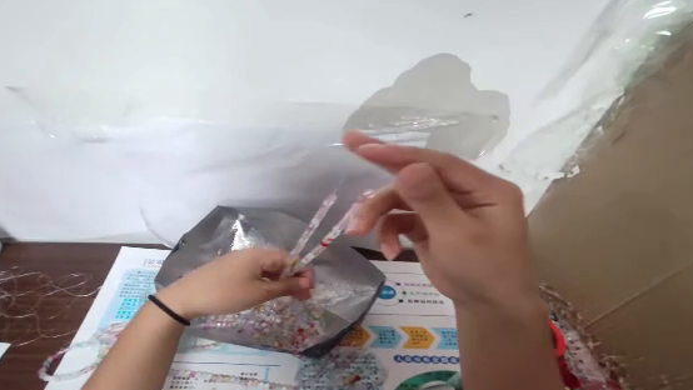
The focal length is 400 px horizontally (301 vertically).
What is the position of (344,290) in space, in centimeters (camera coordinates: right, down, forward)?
(-0.2, 14.3, 43.1)

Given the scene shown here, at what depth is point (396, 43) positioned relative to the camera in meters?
0.326

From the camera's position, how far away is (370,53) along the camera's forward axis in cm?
33.0

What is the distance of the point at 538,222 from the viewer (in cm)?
47.7

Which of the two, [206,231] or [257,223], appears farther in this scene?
[257,223]

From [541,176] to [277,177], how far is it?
27.3 centimetres

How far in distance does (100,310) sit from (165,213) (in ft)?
0.515

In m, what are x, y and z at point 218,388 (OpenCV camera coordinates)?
(-0.119, 0.240, 0.335)

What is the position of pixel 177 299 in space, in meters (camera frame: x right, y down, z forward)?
(-0.124, 0.102, 0.273)

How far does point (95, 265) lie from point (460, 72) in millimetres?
466

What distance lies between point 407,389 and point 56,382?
33.0 centimetres

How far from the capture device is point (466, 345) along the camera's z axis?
24.6cm

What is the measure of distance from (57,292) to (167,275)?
0.144 meters

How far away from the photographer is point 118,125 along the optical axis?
350 mm

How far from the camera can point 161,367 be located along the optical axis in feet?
0.844

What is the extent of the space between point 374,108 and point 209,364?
1.153ft

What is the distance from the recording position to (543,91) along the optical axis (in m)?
0.361

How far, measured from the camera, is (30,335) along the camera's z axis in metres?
0.361

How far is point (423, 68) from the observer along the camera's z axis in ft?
1.110
